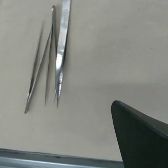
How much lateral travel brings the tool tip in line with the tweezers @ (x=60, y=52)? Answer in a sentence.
Seen from the wrist camera, the tweezers @ (x=60, y=52) is offset from the fingertips by 0.7 cm to the right.
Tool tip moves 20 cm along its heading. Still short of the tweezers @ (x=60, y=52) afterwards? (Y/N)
N
